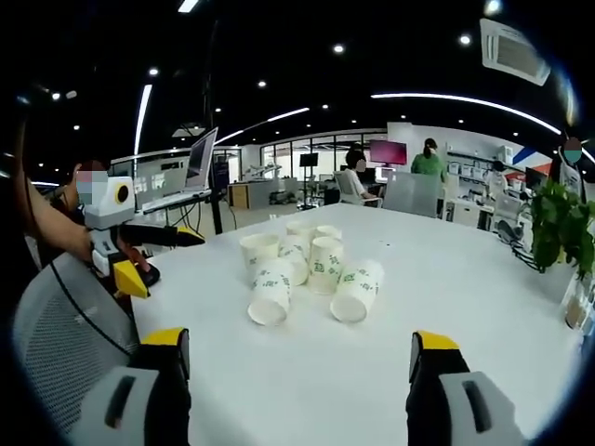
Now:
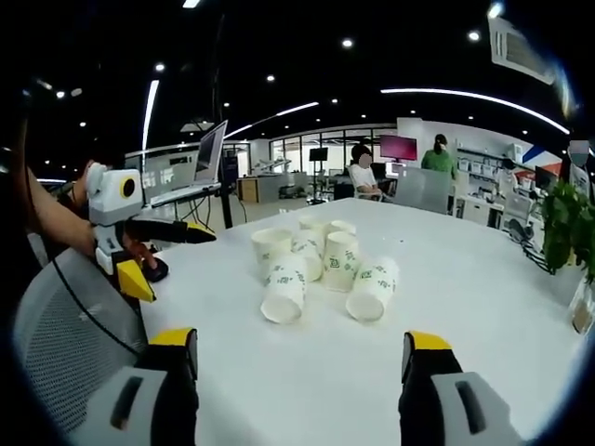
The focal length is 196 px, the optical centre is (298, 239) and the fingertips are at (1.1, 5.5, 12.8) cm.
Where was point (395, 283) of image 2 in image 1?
[378, 286]
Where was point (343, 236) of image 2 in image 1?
[328, 241]
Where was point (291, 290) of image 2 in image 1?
[277, 293]
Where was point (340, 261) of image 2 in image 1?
[325, 265]
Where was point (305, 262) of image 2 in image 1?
[291, 266]
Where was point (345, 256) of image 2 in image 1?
[329, 261]
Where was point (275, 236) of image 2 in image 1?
[263, 241]
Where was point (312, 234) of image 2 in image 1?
[299, 239]
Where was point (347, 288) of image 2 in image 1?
[331, 291]
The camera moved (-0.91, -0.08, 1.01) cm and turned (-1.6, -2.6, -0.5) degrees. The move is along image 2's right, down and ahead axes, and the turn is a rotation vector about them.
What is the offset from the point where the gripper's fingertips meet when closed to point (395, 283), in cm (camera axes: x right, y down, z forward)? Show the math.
In image 1: (378, 286)
Lens distortion: small
Without the rotation = (378, 286) rotated by (1.6, 2.6, 0.5) degrees = (388, 282)
Parallax in x = 388 - 395 = -7 px, too small to triangulate
Depth by eye: about 24.8 cm
Right of the camera: about 13.7 cm
Down from the camera: about 6.3 cm
Offset = (right, down, depth) - fingertips = (13.7, 6.3, 24.8) - (1.1, 5.5, 12.8) = (12.6, 0.8, 12.0) cm
Would closing now pinch that exact spot? no
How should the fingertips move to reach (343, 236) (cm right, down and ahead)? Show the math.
In image 1: (328, 241)
Lens distortion: small
Without the rotation = (328, 241) rotated by (1.6, 2.6, 0.5) degrees = (337, 236)
Parallax in x = 337 - 343 = -6 px, too small to triangulate
Depth by eye: about 31.9 cm
Right of the camera = (x - centre x) * depth / focal length = (343 - 298) * 31.9 / 196 = 7.3 cm
Down from the camera = (y - centre y) * depth / focal length = (236 - 239) * 31.9 / 196 = -0.5 cm
Offset = (right, down, depth) - fingertips = (7.3, -0.5, 31.9) - (1.1, 5.5, 12.8) = (6.2, -6.0, 19.1) cm
Would closing now pinch that exact spot? no
